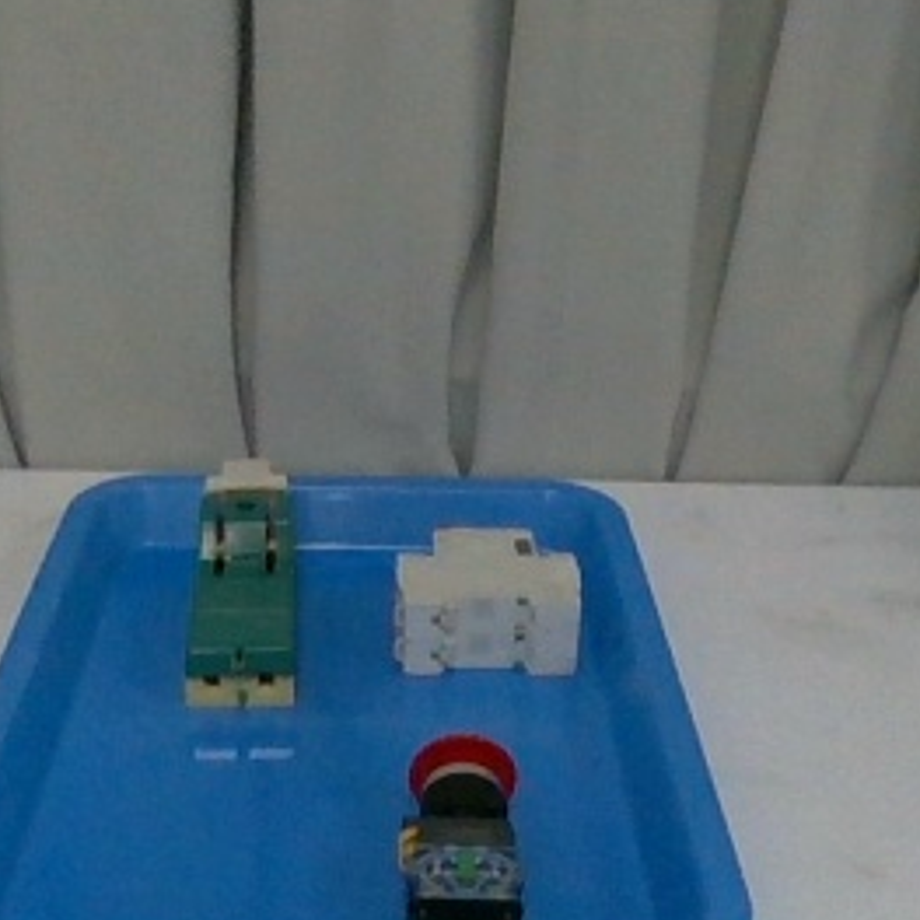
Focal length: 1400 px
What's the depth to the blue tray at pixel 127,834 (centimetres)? Approximately 50.3 cm.
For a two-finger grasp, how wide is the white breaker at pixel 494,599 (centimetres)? Roughly 7.5 cm.
